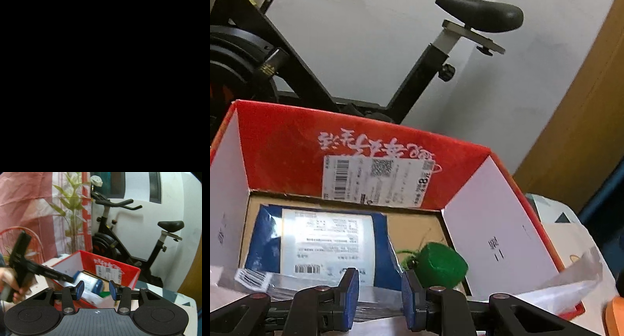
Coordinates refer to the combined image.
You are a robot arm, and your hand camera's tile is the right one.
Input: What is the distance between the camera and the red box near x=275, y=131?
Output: 26.7 centimeters
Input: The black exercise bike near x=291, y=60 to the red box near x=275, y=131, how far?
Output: 53.6 centimeters
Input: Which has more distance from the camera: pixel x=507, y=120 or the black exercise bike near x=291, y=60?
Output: Pixel x=507, y=120
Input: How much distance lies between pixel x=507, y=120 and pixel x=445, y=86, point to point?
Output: 39.7 centimeters
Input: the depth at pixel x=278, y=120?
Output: 26.2 centimeters
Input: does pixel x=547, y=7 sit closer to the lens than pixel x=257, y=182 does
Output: Nope
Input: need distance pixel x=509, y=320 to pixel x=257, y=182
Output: 30.5 centimeters
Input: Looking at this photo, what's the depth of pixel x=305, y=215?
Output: 25.8 centimeters
